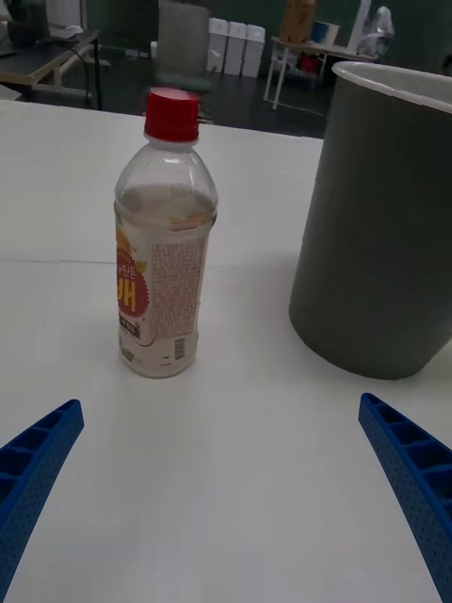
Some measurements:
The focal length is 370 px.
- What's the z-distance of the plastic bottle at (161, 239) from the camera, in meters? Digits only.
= 0.230
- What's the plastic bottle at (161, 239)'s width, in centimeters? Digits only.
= 6.1
